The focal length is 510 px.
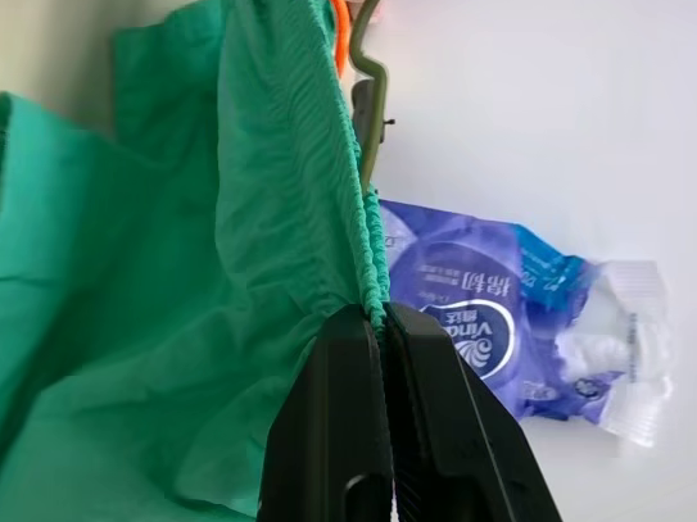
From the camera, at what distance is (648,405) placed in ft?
1.91

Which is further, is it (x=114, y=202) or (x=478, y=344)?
(x=478, y=344)

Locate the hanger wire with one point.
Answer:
(379,94)

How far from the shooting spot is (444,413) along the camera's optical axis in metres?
0.07

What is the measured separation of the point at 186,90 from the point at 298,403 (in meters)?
0.26

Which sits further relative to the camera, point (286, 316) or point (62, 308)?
point (62, 308)

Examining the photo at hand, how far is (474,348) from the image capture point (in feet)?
1.84

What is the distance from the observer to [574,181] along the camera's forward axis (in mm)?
690

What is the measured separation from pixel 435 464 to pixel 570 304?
0.62m

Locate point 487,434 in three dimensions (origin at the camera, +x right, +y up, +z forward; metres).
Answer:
(0.018, -0.022, 0.066)

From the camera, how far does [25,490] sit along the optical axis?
15.9cm

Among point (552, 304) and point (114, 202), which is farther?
point (552, 304)

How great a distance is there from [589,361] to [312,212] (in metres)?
0.60

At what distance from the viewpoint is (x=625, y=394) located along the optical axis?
1.927 feet

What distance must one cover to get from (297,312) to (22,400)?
0.459ft

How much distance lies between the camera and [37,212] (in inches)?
8.11

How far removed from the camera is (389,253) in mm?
571

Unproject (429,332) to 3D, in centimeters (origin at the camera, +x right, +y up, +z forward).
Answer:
(1.3, -1.2, 8.2)
